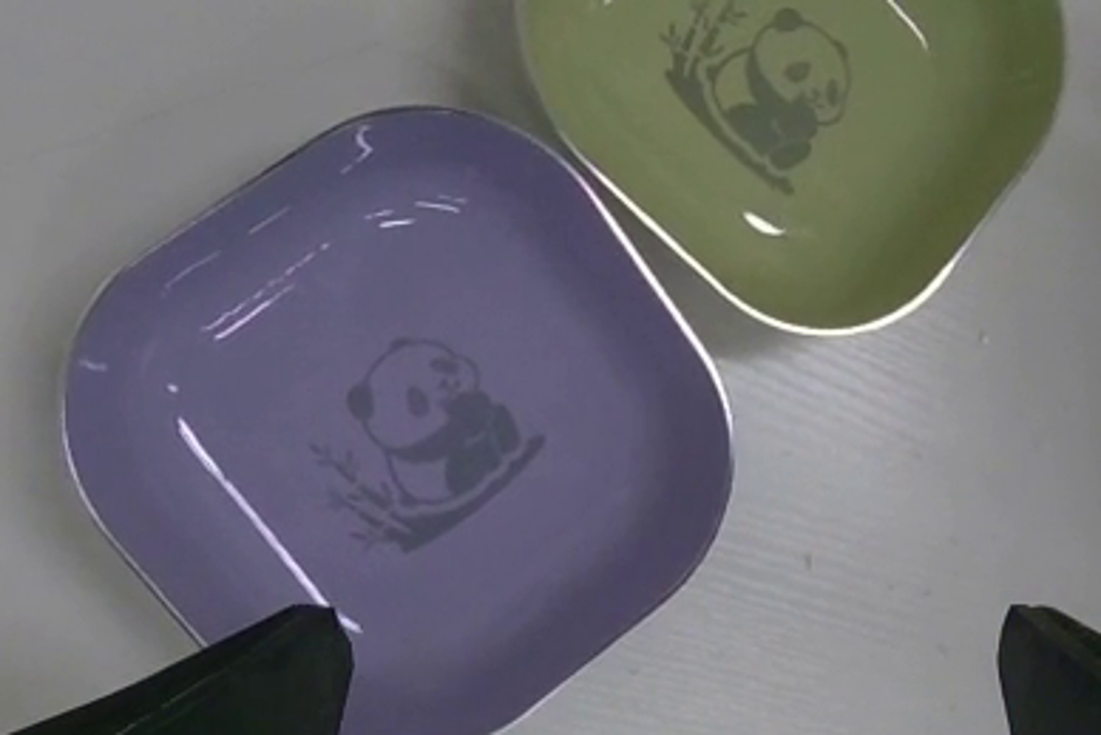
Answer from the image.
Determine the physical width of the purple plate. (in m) 0.143m
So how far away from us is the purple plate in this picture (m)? 0.298m
